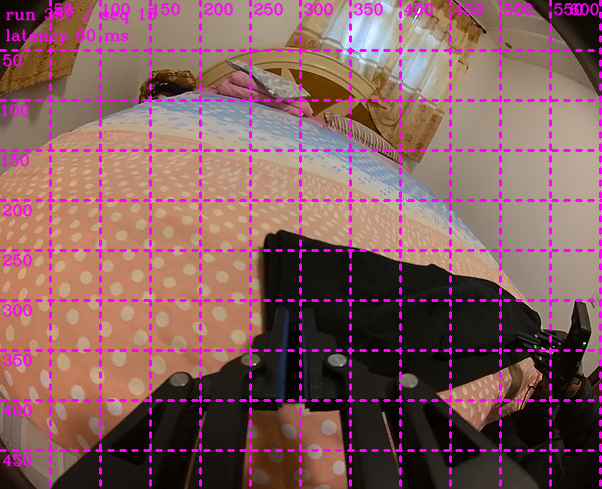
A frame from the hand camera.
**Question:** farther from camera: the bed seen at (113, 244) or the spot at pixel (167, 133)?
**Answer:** Probably the spot at pixel (167, 133).

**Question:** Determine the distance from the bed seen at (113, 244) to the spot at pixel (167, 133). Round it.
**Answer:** It comes to 0.29 metres.

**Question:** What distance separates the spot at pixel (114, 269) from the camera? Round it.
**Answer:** Approximately 0.12 metres.

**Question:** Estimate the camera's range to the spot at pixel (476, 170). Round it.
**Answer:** 1.58 metres from the camera.

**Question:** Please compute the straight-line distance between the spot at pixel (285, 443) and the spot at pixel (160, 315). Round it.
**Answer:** That's roughly 0.10 metres.

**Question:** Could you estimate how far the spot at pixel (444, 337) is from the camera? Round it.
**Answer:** Depth: 0.19 metres.

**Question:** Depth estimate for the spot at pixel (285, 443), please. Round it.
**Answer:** Roughly 0.09 metres.

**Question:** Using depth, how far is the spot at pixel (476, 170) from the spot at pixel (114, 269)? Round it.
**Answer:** 2.49 metres or so.

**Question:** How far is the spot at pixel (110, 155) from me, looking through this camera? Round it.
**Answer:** Somewhere near 0.21 metres.

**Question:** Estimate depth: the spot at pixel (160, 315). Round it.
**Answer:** Looks like 0.12 metres.

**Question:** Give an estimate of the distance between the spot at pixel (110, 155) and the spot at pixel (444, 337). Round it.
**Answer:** 0.44 metres

